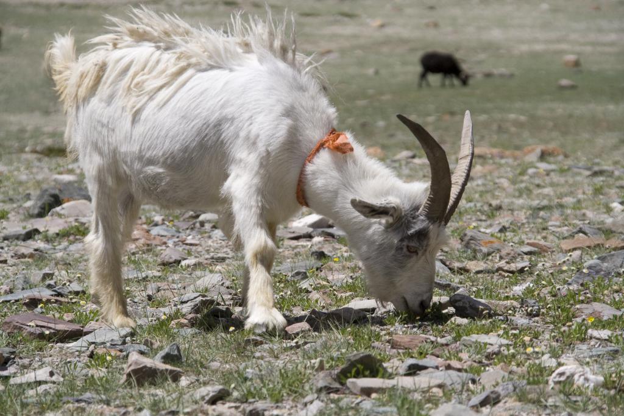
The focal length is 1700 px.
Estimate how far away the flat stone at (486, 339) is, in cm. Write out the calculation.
Edges: (460, 339), (510, 341)
Real size: about 31.6 cm
Size in pixels = sqrt((510 - 460)^2 + (341 - 339)^2) = 50 px
Depth = focal length * real size / size in pixels = 1700 * 31.6 / 50 = 1074.4 cm
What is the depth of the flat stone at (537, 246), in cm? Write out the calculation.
Edges: (525, 241), (552, 249)
Real size: about 27.9 cm
Size in pixels = sqrt((552 - 525)^2 + (249 - 241)^2) = 28 px
Depth = focal length * real size / size in pixels = 1700 * 27.9 / 28 = 1693.9 cm
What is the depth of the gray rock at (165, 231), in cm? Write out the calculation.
Edges: (149, 231), (178, 233)
Real size: about 32.6 cm
Size in pixels = sqrt((178 - 149)^2 + (233 - 231)^2) = 29 px
Depth = focal length * real size / size in pixels = 1700 * 32.6 / 29 = 1911.0 cm
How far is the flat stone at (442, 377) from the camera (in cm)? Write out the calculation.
Edges: (415, 376), (475, 377)
Real size: about 32.6 cm
Size in pixels = sqrt((475 - 415)^2 + (377 - 376)^2) = 60 px
Depth = focal length * real size / size in pixels = 1700 * 32.6 / 60 = 923.7 cm
